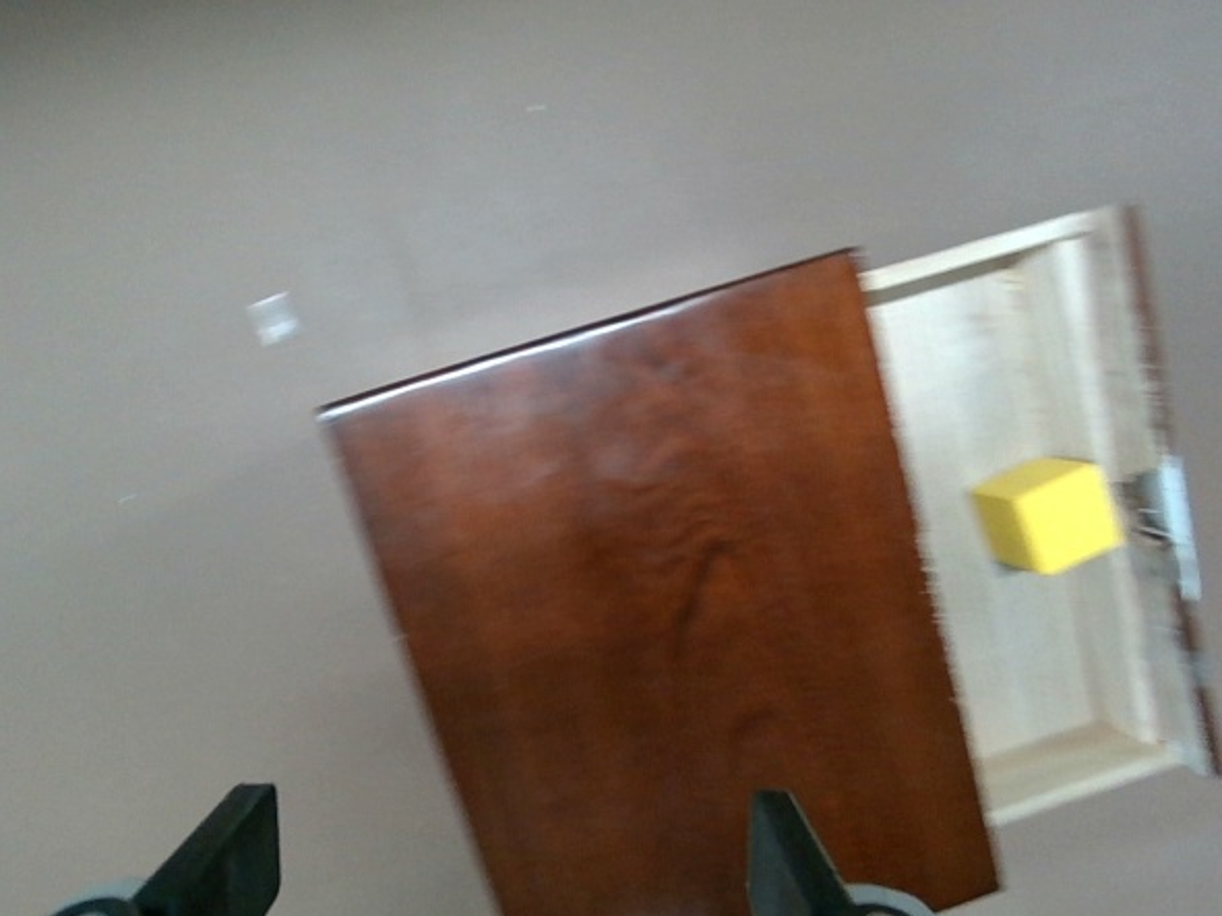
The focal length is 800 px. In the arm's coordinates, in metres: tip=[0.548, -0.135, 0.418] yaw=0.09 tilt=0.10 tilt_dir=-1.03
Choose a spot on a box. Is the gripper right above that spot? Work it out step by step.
Box: pixel (664, 621)
Spot straight below the gripper: (525, 559)
Error right in the image ≈ 0.065 m
Error up in the image ≈ -0.032 m
Image right, in the arm's axes = (cos(yaw), sin(yaw)) = (cos(0.09), sin(0.09)) = (0.996, 0.090)
Image up, in the arm's axes = (-sin(yaw), cos(yaw)) = (-0.090, 0.996)
Move = error right × image right + error up × image up = 0.065 × (0.996, 0.090) + (-0.032) × (-0.090, 0.996) = (0.068, -0.026) m
New position = tip + move = (0.548, -0.135) + (0.068, -0.026) = (0.616, -0.161) m
Length of the move = √(0.068² + (-0.026)²) = 0.073 m
Lined up (within 0.02 m)? 0.073 ≥ 0.02, so no
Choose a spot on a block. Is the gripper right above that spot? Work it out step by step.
Block: pixel (1043, 515)
Spot straight below the gripper: (525, 559)
Error right in the image ≈ 0.285 m
Error up in the image ≈ 0.003 m
Image right, in the arm's axes = (cos(yaw), sin(yaw)) = (cos(0.09), sin(0.09)) = (0.996, 0.090)
Image up, in the arm's axes = (-sin(yaw), cos(yaw)) = (-0.090, 0.996)
Move = error right × image right + error up × image up = 0.285 × (0.996, 0.090) + 0.003 × (-0.090, 0.996) = (0.284, 0.029) m
New position = tip + move = (0.548, -0.135) + (0.284, 0.029) = (0.832, -0.106) m
Length of the move = √(0.284² + 0.029²) = 0.285 m
Lined up (within 0.02 m)? 0.285 ≥ 0.02, so no
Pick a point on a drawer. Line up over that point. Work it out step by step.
Drawer: pixel (1016, 393)
Spot straight below the gripper: (525, 559)
Error right in the image ≈ 0.292 m
Error up in the image ≈ 0.069 m
Image right, in the arm's axes = (cos(yaw), sin(yaw)) = (cos(0.09), sin(0.09)) = (0.996, 0.090)
Image up, in the arm's axes = (-sin(yaw), cos(yaw)) = (-0.090, 0.996)
Move = error right × image right + error up × image up = 0.292 × (0.996, 0.090) + 0.069 × (-0.090, 0.996) = (0.285, 0.095) m
New position = tip + move = (0.548, -0.135) + (0.285, 0.095) = (0.833, -0.040) m
Length of the move = √(0.285² + 0.095²) = 0.300 m
Already lined up (within 0.02 m)? 0.300 ≥ 0.02, so no
